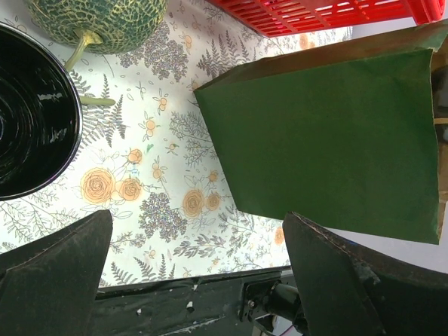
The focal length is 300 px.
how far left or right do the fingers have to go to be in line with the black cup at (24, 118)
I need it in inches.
5.1in to the left
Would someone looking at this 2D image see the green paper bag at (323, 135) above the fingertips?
yes
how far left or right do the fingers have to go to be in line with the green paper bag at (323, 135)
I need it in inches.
5.0in to the right
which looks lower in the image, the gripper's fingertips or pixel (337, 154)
the gripper's fingertips
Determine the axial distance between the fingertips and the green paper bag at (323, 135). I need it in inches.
roughly 6.1in
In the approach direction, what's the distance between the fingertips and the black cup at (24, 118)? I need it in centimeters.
roughly 9.3cm
